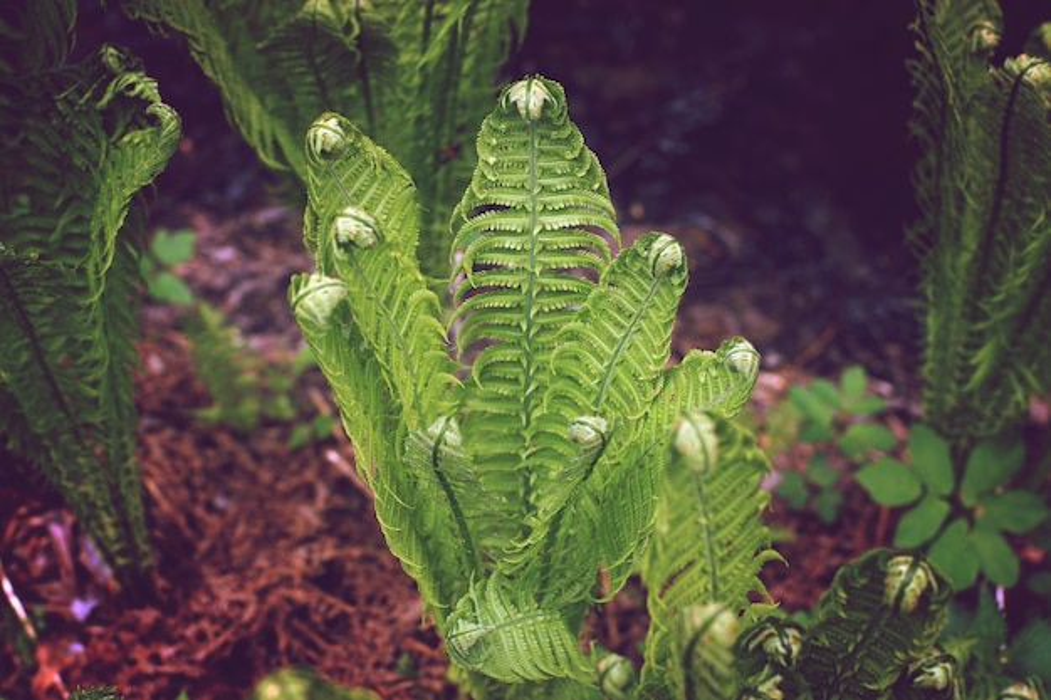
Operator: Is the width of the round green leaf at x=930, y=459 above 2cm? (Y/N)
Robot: Y
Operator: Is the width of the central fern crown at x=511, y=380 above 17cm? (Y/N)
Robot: Y
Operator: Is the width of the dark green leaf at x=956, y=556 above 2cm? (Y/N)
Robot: Y
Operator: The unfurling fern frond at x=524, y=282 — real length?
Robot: 33.4cm
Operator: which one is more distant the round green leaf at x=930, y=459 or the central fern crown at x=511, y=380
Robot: the round green leaf
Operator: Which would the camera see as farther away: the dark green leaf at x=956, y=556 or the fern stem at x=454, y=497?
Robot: the dark green leaf
